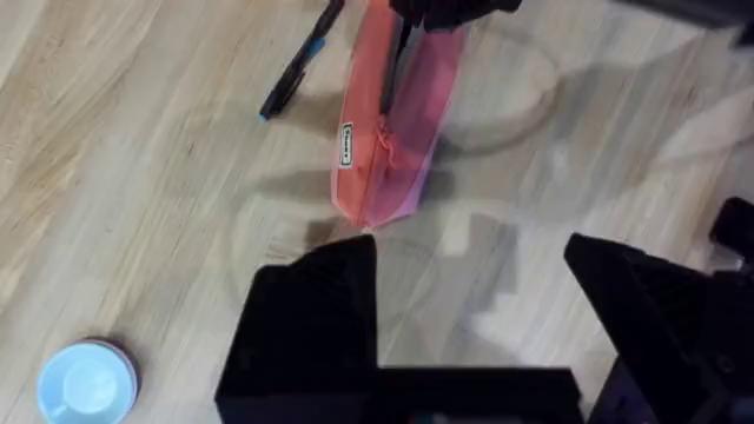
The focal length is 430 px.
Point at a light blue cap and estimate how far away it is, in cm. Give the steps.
Position in the image: (81, 383)
Opposite edges: (38, 381), (138, 381)
Apparent size = 138 - 38 = 100 px
Physical size ≈ 8.2 cm
Distance = focal length * physical size / apparent size = 430 * 8.2 / 100 = 35.3 cm
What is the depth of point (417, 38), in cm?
31.0
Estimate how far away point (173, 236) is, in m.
0.384
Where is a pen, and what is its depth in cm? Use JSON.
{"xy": [292, 77], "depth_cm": 38.3}
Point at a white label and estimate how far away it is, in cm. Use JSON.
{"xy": [348, 146], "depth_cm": 34.0}
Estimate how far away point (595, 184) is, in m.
0.399
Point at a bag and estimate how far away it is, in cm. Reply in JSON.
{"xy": [389, 130], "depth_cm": 30.5}
